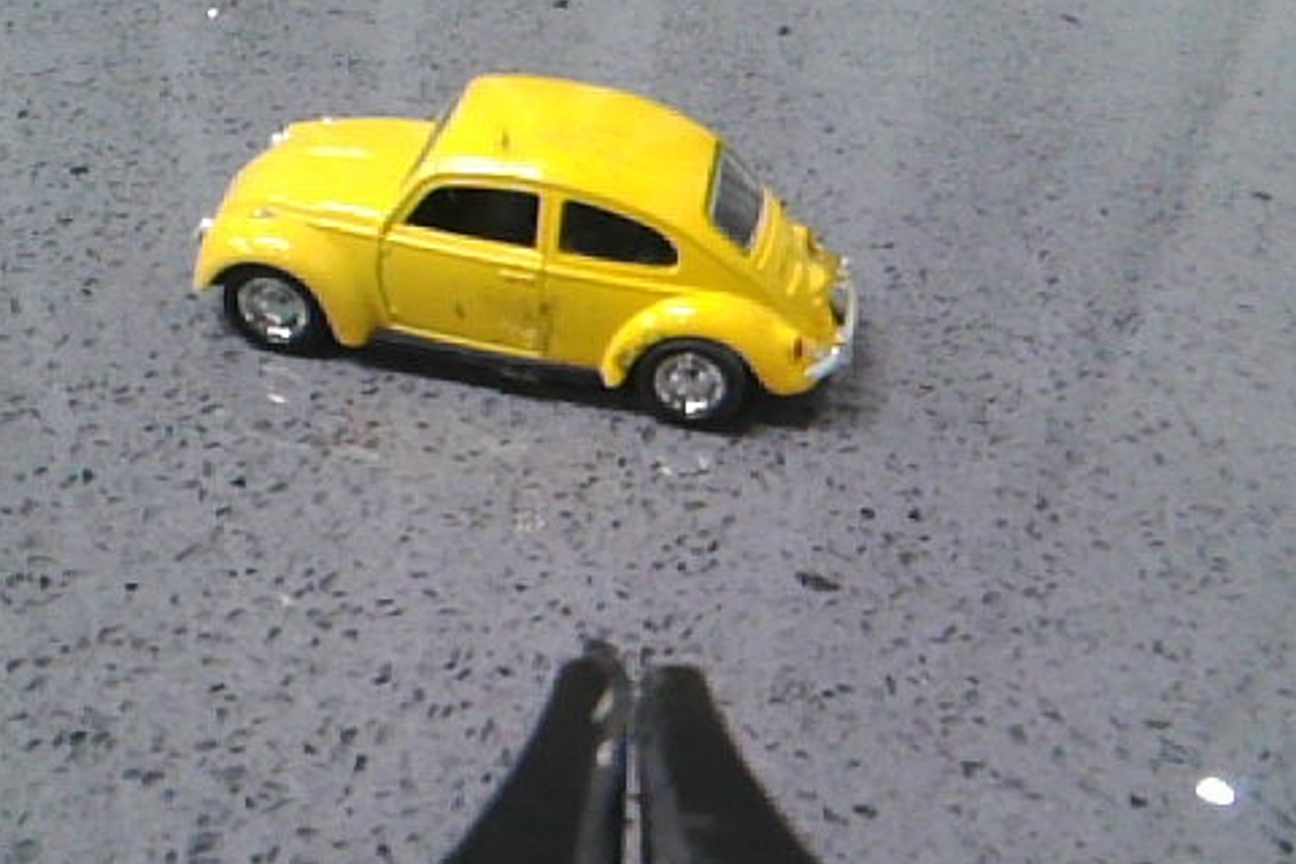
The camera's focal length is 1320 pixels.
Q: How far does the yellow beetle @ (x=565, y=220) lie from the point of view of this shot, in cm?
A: 20 cm.
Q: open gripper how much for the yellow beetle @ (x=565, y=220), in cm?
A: 5 cm.
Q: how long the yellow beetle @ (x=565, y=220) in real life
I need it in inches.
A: 4 in.
